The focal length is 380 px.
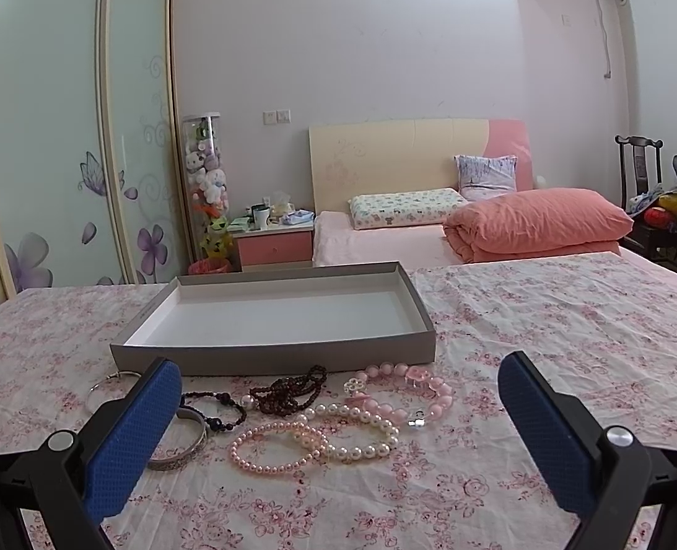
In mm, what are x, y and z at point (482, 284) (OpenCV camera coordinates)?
(201, 15, 511)

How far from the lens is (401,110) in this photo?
7.453ft

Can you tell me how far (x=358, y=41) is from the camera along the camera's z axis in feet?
6.934

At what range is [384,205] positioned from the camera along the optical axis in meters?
2.062

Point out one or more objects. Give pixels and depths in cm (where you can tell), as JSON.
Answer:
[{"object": "pink pearl bracelet", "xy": [273, 447]}, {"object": "white pearl bracelet", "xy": [356, 432]}, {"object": "orange quilt", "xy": [532, 224], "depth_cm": 122.6}, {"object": "dark bead bracelet", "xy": [288, 391]}, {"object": "pink bead necklace", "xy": [402, 385]}, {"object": "table", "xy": [557, 342], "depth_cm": 34.5}]

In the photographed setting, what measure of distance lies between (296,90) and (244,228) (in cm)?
93.7

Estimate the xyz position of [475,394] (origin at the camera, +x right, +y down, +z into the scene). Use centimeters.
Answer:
(11.3, 10.1, 29.5)

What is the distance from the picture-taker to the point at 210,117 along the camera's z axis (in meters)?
2.089

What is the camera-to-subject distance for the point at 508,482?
0.202 m

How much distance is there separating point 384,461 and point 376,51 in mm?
2464

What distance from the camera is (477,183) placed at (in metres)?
2.223

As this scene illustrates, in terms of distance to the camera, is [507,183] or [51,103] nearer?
[51,103]

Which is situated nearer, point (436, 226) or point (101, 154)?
point (101, 154)

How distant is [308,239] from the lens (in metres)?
2.158

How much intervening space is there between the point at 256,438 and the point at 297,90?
2.342 meters

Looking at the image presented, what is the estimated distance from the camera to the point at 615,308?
0.386 metres

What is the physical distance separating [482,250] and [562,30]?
220.4cm
